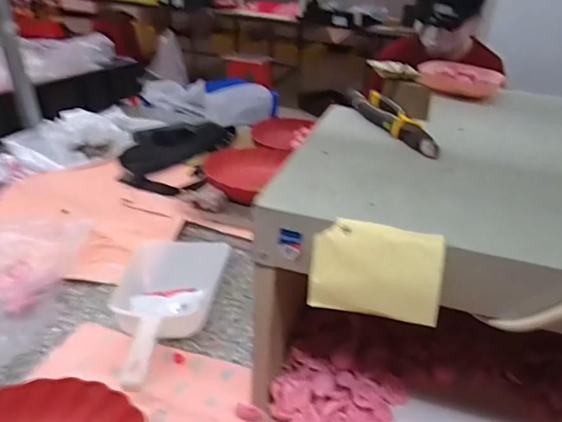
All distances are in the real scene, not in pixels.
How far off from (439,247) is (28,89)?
106.7 centimetres

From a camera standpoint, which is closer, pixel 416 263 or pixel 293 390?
pixel 416 263

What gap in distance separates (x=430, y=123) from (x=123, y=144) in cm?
78.0

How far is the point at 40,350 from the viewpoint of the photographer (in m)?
0.554

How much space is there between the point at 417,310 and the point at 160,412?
319 mm

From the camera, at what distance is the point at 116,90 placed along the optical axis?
140.4 centimetres

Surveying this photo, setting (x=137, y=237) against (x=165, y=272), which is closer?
(x=165, y=272)

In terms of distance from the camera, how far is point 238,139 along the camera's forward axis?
3.720ft

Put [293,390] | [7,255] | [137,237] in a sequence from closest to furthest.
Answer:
[293,390], [7,255], [137,237]

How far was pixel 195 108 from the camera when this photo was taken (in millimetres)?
2184

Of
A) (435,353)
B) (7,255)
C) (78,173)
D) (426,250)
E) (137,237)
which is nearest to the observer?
(426,250)

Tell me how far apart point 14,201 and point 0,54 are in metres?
0.452

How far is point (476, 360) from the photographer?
501 millimetres

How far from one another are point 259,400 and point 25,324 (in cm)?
33.9

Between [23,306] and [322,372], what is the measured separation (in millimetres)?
415

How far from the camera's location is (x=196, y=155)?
103.8 cm

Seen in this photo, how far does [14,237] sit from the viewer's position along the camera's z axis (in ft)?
2.020

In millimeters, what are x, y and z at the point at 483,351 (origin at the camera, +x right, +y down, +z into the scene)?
(251, 173, 503)

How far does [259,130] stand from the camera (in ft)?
3.765

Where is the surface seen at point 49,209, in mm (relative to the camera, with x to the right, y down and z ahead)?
(-396, -3, 761)

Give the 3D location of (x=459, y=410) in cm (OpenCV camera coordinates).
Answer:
(21.0, 23.5, 48.1)

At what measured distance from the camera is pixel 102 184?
0.906m

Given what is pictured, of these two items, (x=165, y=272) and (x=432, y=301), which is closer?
(x=432, y=301)
